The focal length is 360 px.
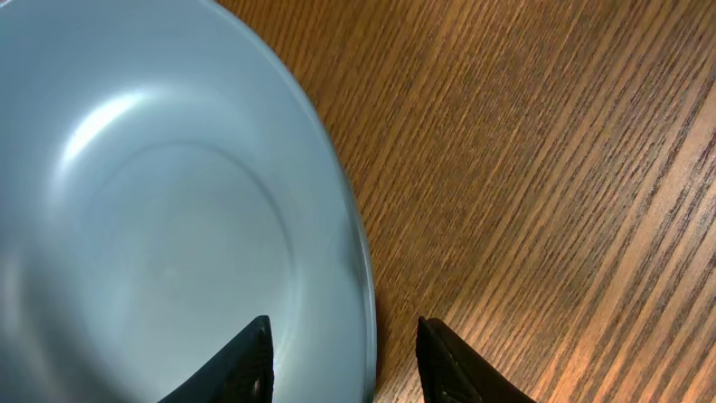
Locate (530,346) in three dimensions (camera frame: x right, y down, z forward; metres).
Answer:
(0.055, 0.045, 0.112)

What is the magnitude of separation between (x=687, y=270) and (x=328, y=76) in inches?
4.97

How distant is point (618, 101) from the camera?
0.11 meters

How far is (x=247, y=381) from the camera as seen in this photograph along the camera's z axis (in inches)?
2.78

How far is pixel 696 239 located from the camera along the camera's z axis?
10.0cm

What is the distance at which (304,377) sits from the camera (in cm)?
12.3

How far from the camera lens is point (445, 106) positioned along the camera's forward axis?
12.2cm

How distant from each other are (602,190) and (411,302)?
0.07m

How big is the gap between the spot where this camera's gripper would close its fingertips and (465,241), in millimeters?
48

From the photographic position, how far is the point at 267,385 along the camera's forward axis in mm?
87

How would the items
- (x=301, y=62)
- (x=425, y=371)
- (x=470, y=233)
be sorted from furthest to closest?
(x=301, y=62), (x=470, y=233), (x=425, y=371)

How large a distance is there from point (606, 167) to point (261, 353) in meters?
0.11

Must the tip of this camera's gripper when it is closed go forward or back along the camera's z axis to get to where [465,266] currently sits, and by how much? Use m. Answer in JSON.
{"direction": "forward", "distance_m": 0.023}

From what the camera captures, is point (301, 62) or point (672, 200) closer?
point (672, 200)

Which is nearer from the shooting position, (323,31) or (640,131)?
(640,131)

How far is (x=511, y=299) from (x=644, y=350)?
1.46 inches

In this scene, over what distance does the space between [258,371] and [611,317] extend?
10.0 cm

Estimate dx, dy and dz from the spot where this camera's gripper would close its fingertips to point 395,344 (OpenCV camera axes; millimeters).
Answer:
(14, 15, 30)

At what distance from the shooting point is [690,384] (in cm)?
9.9

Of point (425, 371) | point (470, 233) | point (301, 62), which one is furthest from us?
point (301, 62)

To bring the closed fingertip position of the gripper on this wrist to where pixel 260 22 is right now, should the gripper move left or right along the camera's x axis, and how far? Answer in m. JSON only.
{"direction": "left", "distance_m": 0.038}

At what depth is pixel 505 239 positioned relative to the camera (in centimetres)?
11.5

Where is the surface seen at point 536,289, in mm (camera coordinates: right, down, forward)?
(56, 28, 112)

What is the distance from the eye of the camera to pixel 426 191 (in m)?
0.12

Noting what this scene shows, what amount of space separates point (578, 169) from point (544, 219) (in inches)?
0.71

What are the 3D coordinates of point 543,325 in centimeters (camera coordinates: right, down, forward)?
(5.8, 3.8, 11.1)

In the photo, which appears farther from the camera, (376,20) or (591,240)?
(376,20)
